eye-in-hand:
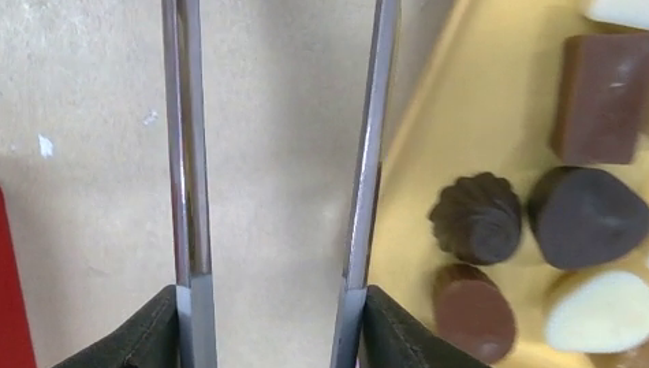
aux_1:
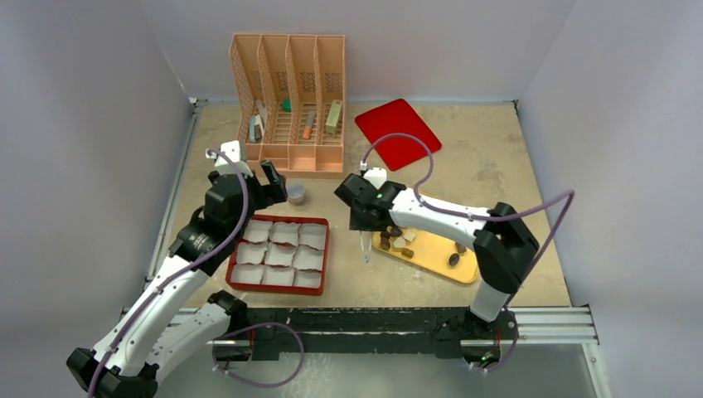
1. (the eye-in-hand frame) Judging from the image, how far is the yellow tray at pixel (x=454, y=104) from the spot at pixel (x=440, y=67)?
0.5 inches
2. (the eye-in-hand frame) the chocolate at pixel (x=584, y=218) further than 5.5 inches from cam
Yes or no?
yes
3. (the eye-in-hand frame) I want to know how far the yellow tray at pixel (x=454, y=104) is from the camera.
7.3 inches
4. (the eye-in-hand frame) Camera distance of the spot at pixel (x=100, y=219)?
7.8 inches
